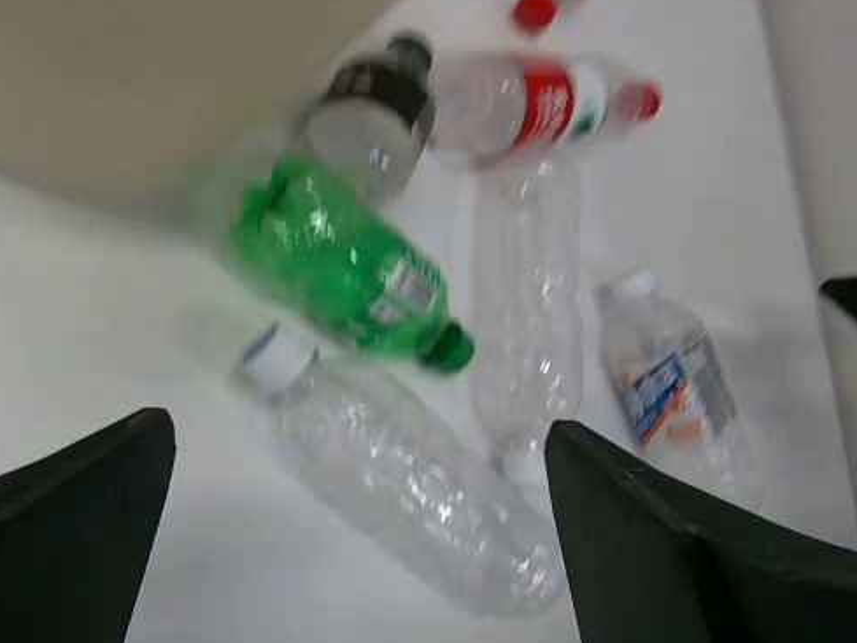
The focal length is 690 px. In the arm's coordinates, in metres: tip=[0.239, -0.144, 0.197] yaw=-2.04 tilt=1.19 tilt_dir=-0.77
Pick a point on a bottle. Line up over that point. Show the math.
Bottle: at (367, 445)
Spot straight below the gripper: (114, 461)
Gap right in the image ~ 0.133 m
Gap up in the image ~ 0.014 m
Image right, in the arm's axes = (cos(yaw), sin(yaw)) = (cos(-2.04), sin(-2.04)) = (-0.452, -0.892)
Image up, in the arm's axes = (-sin(yaw), cos(yaw)) = (0.892, -0.452)
Move = gap right * image right + gap up * image up = 0.133 * (-0.452, -0.892) + 0.014 * (0.892, -0.452) = (-0.048, -0.125) m
Goal = tip + move = (0.239, -0.144) + (-0.048, -0.125) = (0.191, -0.269) m
Length of the move = sqrt((-0.048)**2 + (-0.125)**2) = 0.134 m
Lined up already (within 0.02 m)? 0.134 >= 0.02, so no
